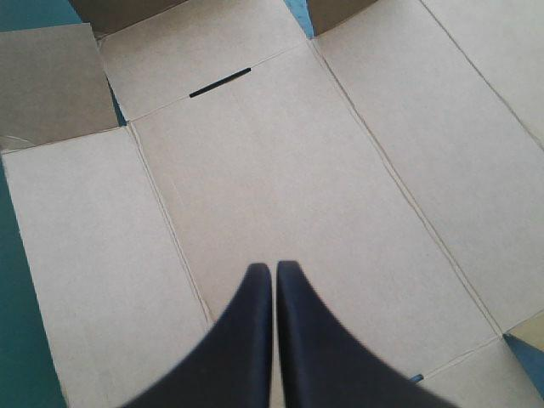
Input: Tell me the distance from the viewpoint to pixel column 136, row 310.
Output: About 31.4 centimetres.
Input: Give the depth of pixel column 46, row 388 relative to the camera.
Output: About 30.0 centimetres.
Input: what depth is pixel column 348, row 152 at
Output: About 33.9 centimetres.
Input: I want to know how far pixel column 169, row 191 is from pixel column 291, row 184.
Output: About 10.1 centimetres.
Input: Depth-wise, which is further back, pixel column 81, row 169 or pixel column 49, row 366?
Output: Pixel column 81, row 169.
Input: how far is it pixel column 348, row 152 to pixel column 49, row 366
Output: About 27.4 centimetres.
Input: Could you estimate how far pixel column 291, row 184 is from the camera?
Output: About 33.6 centimetres.
